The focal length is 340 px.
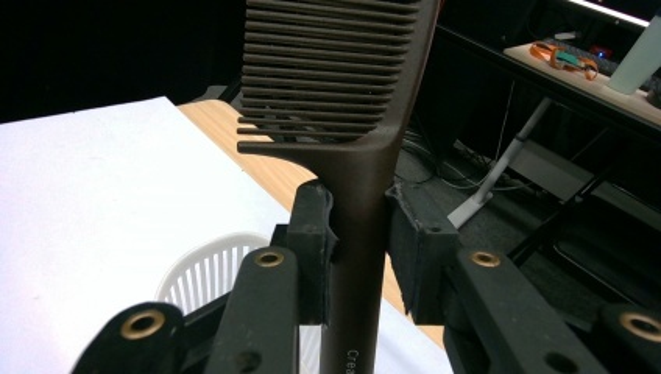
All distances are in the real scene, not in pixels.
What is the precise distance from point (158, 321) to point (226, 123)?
0.492 meters

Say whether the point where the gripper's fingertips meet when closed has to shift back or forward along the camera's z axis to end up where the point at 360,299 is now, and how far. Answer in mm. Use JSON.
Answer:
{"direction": "back", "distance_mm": 22}

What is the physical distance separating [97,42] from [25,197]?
0.571 meters

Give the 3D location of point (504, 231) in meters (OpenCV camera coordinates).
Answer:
(0.788, 0.204, 1.525)

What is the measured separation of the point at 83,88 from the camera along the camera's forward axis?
0.758 meters

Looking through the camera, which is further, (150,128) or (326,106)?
(150,128)

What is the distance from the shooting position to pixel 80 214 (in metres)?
0.326

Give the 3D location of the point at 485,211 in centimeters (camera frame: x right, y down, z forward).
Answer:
(73.9, 11.8, 160.4)

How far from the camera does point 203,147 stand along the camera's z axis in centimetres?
44.5

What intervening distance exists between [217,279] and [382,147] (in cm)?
20.4

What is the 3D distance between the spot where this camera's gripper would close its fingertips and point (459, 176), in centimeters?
178.0

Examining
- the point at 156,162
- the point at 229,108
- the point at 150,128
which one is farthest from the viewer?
the point at 229,108

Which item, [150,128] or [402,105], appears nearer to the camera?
[402,105]

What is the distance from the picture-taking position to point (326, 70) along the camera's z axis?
0.080 metres

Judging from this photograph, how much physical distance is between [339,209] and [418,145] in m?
1.905

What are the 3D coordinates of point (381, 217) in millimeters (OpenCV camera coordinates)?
(14, 8, 91)

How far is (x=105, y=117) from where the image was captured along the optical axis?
441 mm

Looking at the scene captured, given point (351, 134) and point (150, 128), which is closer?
point (351, 134)

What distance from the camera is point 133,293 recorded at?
28.2 cm

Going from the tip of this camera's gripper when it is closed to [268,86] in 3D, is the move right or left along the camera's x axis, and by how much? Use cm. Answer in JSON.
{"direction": "left", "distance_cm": 2.3}

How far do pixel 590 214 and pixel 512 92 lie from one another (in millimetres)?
726

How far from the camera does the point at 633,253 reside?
887 mm

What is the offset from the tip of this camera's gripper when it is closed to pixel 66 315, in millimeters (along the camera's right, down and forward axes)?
(-210, 92, 144)

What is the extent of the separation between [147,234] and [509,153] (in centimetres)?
142.8

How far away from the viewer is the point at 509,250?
56.64 inches

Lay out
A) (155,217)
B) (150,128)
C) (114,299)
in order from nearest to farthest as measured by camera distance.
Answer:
1. (114,299)
2. (155,217)
3. (150,128)

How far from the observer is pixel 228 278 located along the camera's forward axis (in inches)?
9.89
